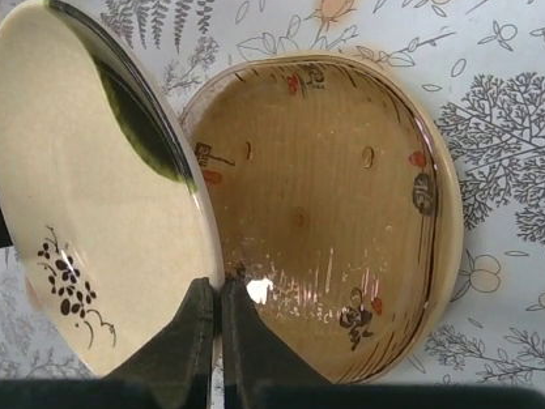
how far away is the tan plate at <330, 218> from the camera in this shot Seen from the camera, the tan plate at <330, 218> lies at a depth of 0.239 meters.
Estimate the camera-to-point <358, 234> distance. From the viewpoint of this photo, point <358, 234> is 0.231 meters away.
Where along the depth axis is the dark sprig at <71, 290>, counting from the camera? The z-distance from the camera to the dark sprig at <71, 290> is 0.228 meters.
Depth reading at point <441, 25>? The z-distance from the camera to point <441, 25> is 0.210 meters.
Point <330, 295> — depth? From the viewpoint of this photo, point <330, 295> is 0.240 meters away.
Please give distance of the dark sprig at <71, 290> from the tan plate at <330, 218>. The 3D distance between the dark sprig at <71, 290> and the tan plate at <330, 218> comes to 0.124 meters.
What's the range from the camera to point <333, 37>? Measured from the camera, point <333, 37> is 0.238 meters away.
